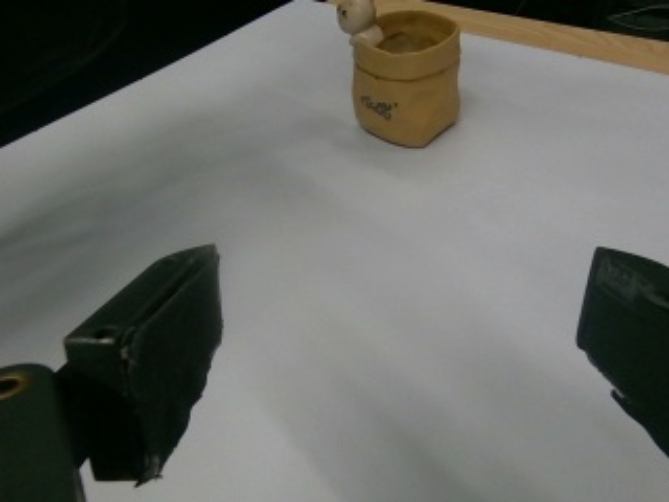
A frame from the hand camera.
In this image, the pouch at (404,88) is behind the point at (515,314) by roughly 7.7 cm.
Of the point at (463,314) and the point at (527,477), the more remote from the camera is the point at (463,314).
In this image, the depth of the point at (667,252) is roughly 24.2 cm.
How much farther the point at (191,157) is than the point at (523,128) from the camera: 6.4 cm.
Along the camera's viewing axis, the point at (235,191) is 35.9 cm out.
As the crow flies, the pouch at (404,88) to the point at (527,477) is 24.6 cm.
